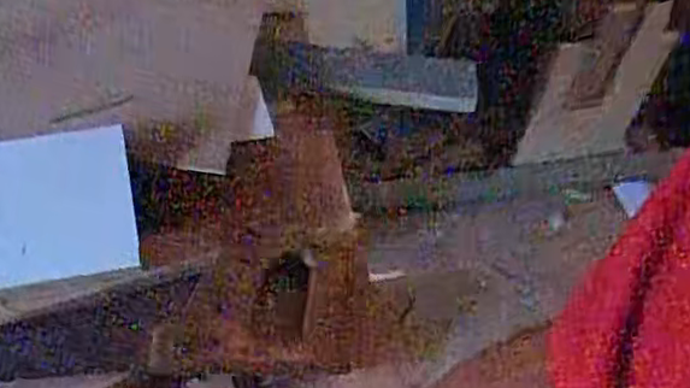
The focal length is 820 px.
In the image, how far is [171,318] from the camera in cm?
56.9

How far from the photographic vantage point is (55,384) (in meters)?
0.52

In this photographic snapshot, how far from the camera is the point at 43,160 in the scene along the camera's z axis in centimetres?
60.3

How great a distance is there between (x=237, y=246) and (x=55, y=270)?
133mm

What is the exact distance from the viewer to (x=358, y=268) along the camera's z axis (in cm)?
62.7

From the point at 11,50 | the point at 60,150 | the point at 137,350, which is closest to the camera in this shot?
the point at 137,350

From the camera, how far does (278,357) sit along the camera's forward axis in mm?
573

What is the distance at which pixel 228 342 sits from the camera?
569 millimetres

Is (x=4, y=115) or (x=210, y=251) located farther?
(x=4, y=115)

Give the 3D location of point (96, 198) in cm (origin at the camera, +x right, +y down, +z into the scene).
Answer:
(-18.3, 0.3, 59.2)

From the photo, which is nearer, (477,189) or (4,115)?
(477,189)

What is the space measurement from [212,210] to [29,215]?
13.3cm

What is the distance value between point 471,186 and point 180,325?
241mm

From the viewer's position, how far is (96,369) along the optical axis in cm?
53.4

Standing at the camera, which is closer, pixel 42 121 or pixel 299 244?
pixel 299 244

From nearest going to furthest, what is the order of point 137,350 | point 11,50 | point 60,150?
point 137,350 < point 60,150 < point 11,50

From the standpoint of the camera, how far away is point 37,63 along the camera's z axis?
33.52 inches

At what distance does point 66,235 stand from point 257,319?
15.1 centimetres

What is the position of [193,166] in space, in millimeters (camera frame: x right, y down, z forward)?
(-117, -20, 624)

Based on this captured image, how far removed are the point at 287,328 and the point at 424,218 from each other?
13.8 centimetres

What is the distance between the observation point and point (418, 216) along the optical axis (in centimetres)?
63.7

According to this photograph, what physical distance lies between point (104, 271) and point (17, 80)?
0.39 m

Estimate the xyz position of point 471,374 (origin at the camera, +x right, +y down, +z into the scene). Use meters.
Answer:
(0.060, 0.086, 0.388)
